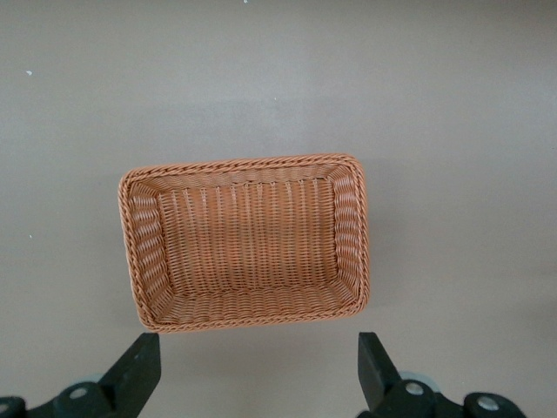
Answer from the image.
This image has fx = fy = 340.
the brown basket at (x=140, y=262) distance to camera: 0.481 m
3D dist the brown basket at (x=140, y=262) to the point at (x=43, y=30): 0.356 m
measured distance the point at (x=387, y=232) to the point at (x=99, y=26): 0.532 m
the point at (x=148, y=139) → the point at (x=36, y=291) length: 0.302 m
the point at (x=418, y=52) depth: 0.510 m
lens-to-point at (x=387, y=232) distance: 0.551 m
dist the point at (x=455, y=291) to the point at (x=418, y=52): 0.394 m
